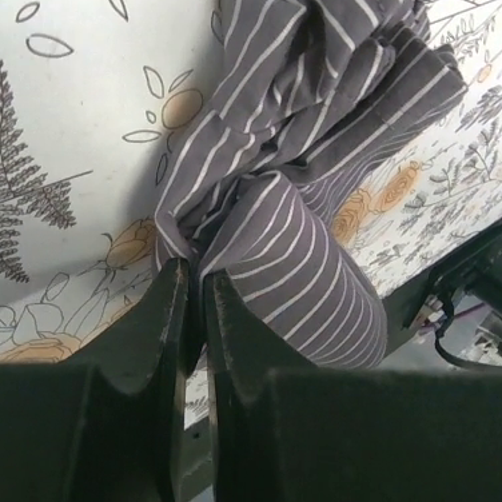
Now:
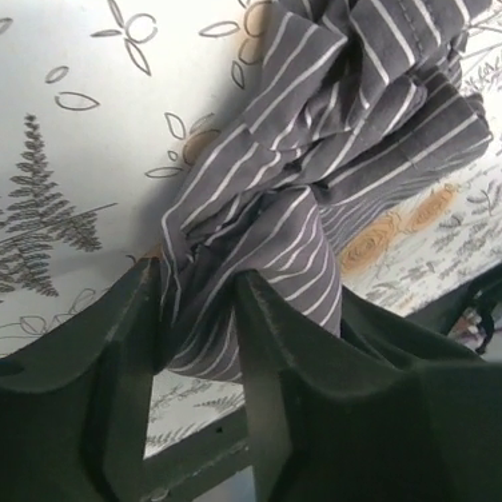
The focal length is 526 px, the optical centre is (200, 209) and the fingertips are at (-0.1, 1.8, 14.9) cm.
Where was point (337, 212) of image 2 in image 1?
[322, 185]
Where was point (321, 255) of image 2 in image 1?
[306, 235]
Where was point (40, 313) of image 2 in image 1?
[9, 301]
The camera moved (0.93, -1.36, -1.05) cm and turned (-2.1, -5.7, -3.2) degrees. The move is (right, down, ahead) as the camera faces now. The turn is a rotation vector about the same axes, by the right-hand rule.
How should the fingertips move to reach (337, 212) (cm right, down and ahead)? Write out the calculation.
Same point in image 1: (322, 185)
Lens distortion: small
With the camera's turn undone = (322, 185) rotated by (2.1, 5.7, 3.2) degrees = (381, 173)
Disparity in x = 381 - 337 = 44 px
Pixels from centre = 381 - 200 = 181 px
Depth = (focal length * move right - pixels from centre * move ahead) / disparity = (526 * 0.93 - 181 * (-1.05)) / 44 = (489.18 - (-190.05)) / 44 = 679.23 / 44 = 15.4 cm
Right of the camera = (x - centre x) * depth / focal length = (337 - 200) * 15.4 / 526 = 4.0 cm
Down from the camera = (y - centre y) * depth / focal length = (212 - 209) * 15.4 / 526 = 0.1 cm
Offset = (right, down, depth) - fingertips = (4.0, 0.1, 15.4) - (-0.1, 1.8, 14.9) = (4.1, -1.7, 0.5) cm
Would the fingertips close on that exact spot? no
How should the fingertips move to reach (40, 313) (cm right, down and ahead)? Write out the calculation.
Same point in image 1: (9, 301)
Lens distortion: small
With the camera's turn undone = (9, 301) rotated by (2.1, 5.7, 3.2) degrees = (63, 270)
Disparity in y = 270 - 313 = -43 px
Pixels from centre = 270 - 209 = 61 px
Depth = (focal length * move down - pixels from centre * move ahead) / disparity = (526 * (-1.36) - 61 * (-1.05)) / (-43) = (-715.36 - (-64.05)) / (-43) = -651.31 / (-43) = 15.1 cm
Right of the camera = (x - centre x) * depth / focal length = (40 - 200) * 15.1 / 526 = -4.6 cm
Down from the camera = (y - centre y) * depth / focal length = (313 - 209) * 15.1 / 526 = 3.0 cm
Offset = (right, down, depth) - fingertips = (-4.6, 3.0, 15.1) - (-0.1, 1.8, 14.9) = (-4.5, 1.2, 0.2) cm
Would the fingertips close on that exact spot? maybe
